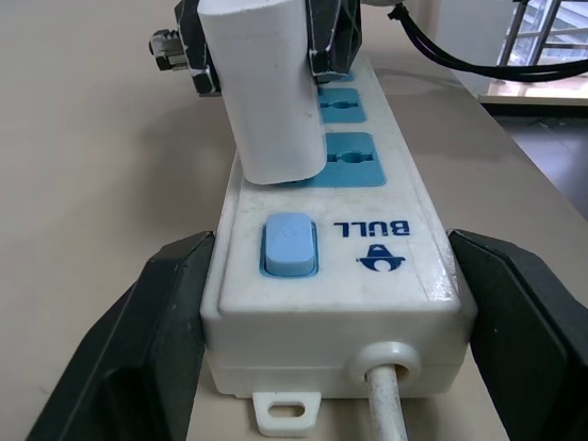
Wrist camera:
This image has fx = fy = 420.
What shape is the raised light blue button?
rectangular
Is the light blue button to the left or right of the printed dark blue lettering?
left
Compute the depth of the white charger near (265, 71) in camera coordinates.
0.091 m.
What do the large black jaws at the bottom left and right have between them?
a white power strip
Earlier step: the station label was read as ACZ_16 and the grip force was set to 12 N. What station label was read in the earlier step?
The station label was read as ACZ_16.
